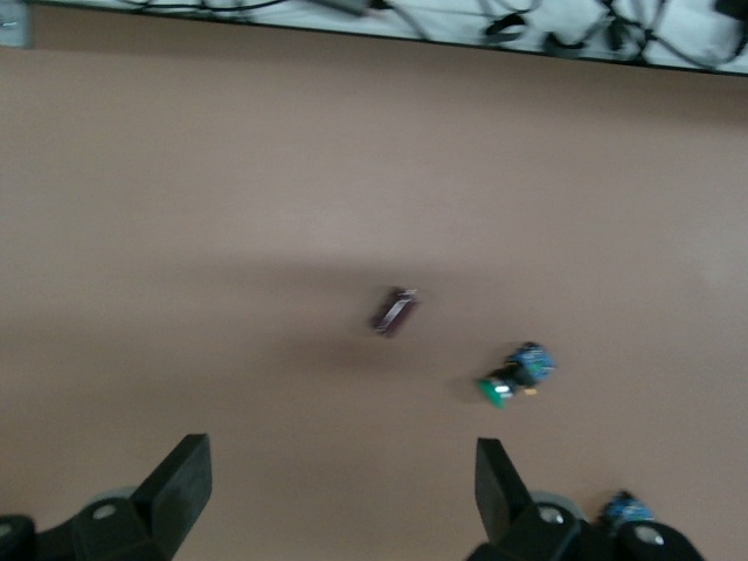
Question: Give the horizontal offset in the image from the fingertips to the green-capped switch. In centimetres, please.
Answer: Right: 16.5 centimeters.

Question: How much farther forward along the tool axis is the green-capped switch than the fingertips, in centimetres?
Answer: About 32.4 centimeters.

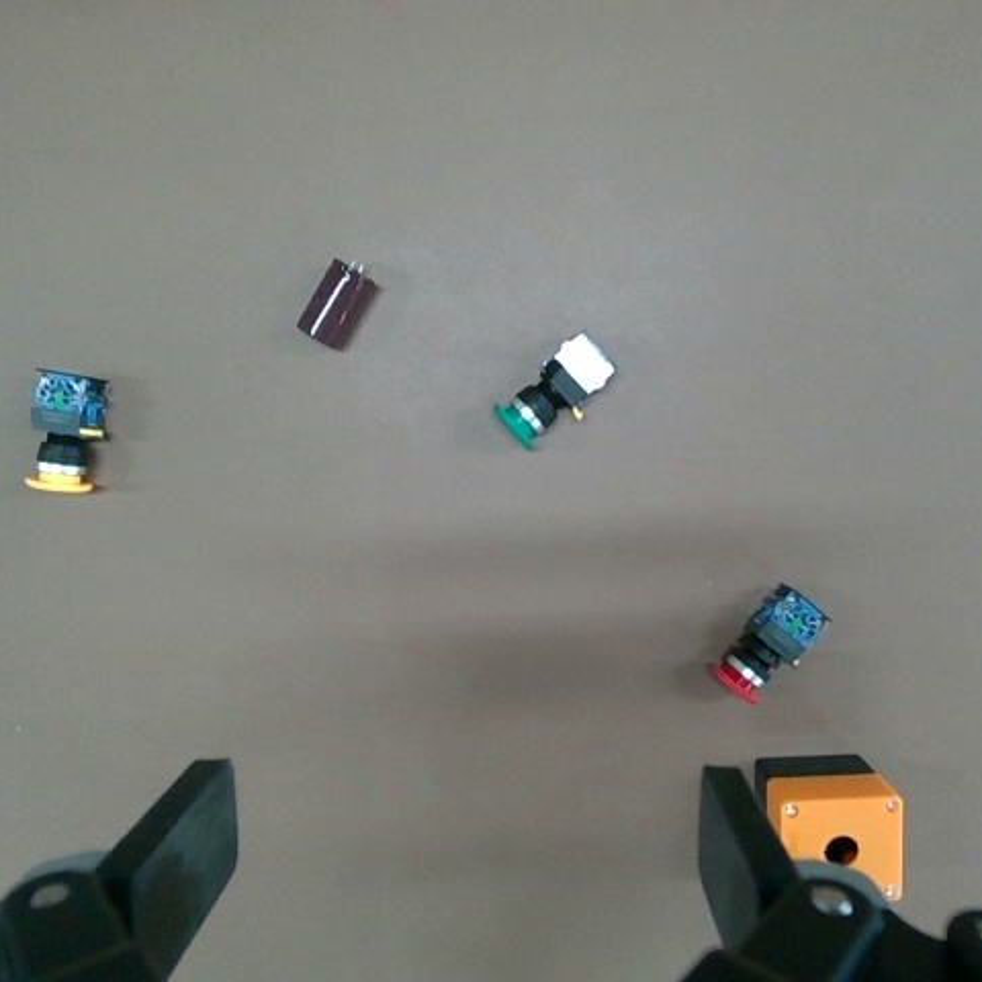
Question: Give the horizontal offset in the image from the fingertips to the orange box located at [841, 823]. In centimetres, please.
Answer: Right: 21.3 centimeters.

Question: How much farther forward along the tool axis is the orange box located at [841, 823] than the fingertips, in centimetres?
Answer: About 31.3 centimeters.

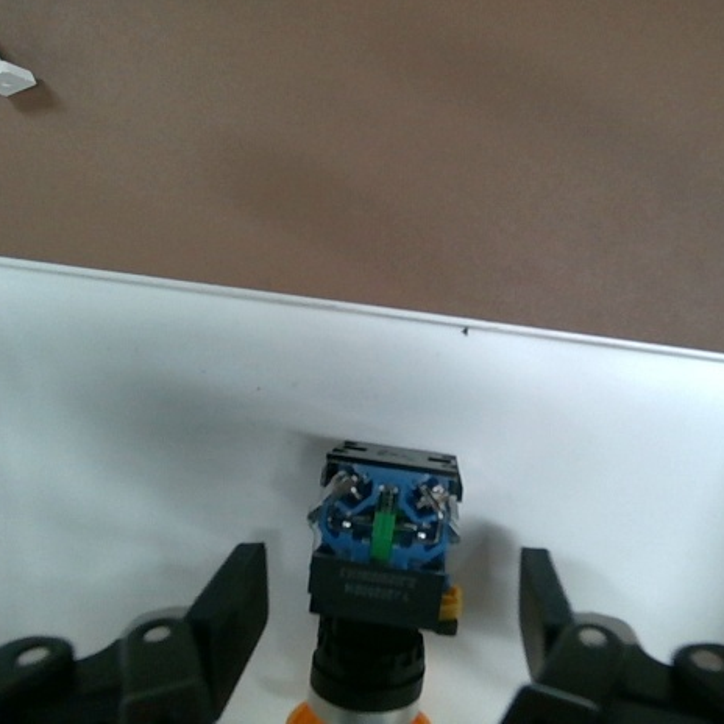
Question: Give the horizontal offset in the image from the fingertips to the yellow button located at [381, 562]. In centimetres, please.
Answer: Left: 0.2 centimeters.

